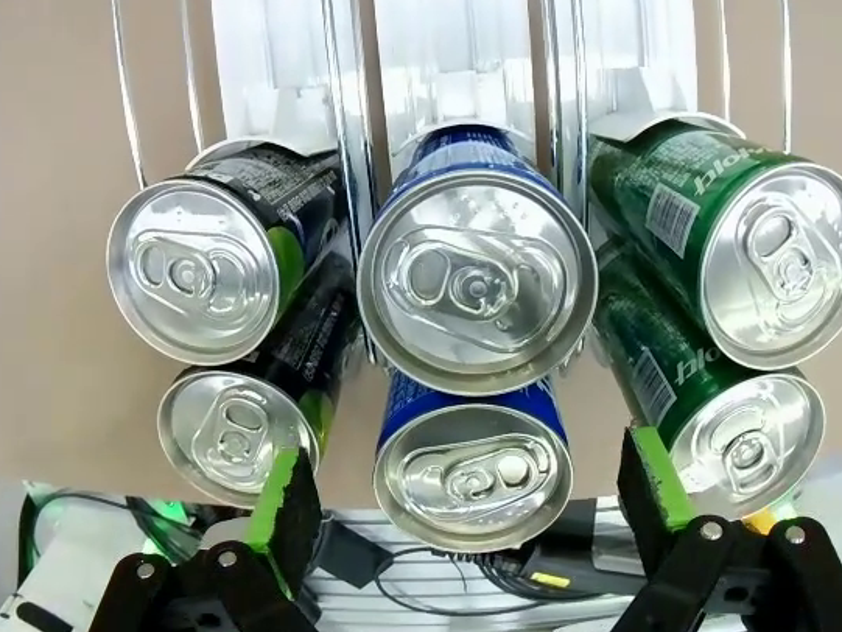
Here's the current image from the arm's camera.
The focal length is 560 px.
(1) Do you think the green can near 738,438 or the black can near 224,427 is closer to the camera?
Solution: The green can
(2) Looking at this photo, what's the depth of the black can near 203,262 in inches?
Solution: 5.4 in
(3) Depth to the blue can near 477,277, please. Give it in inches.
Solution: 4.7 in
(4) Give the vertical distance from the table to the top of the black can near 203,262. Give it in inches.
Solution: 5.0 in
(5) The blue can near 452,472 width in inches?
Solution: 1.9 in
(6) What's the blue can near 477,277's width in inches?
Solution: 2.0 in
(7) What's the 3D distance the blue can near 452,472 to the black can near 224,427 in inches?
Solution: 2.7 in
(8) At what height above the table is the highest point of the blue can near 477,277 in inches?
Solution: 5.6 in
